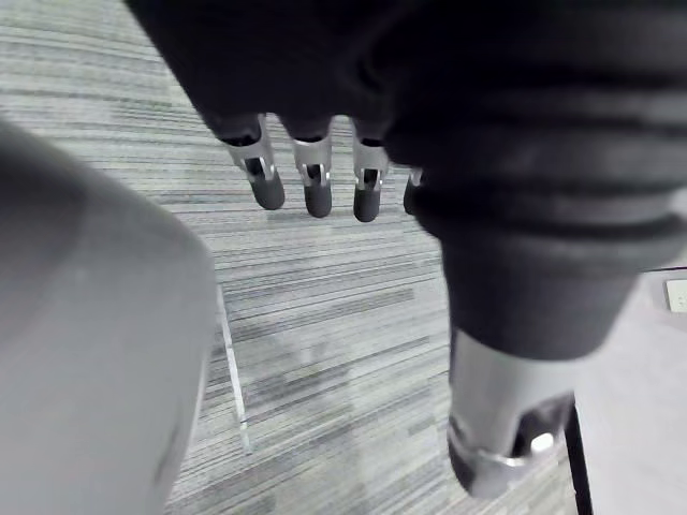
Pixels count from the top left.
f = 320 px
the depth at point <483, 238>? I'd say 2.9 in.
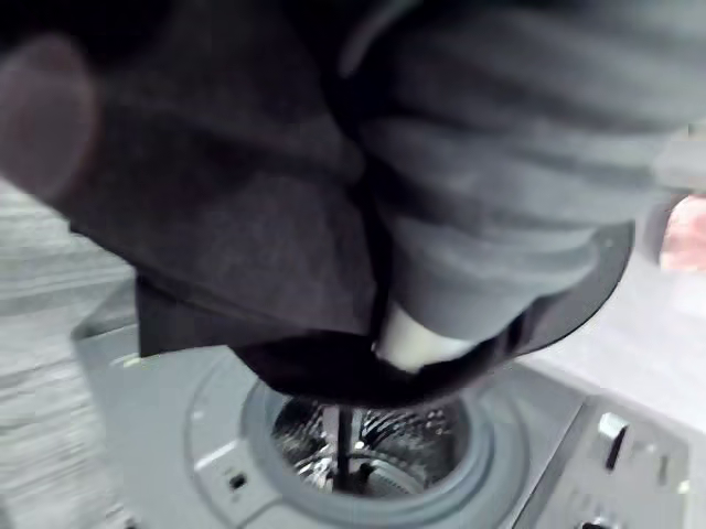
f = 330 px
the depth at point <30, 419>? I'd say 20.5 in.
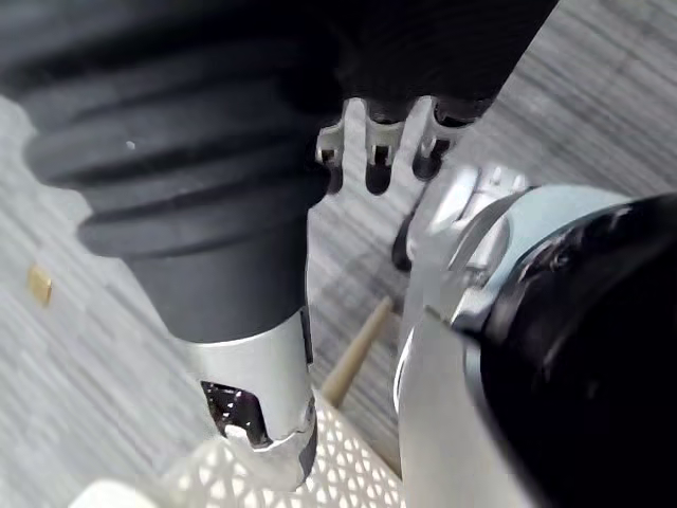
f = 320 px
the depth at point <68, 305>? I'd say 35.8 in.
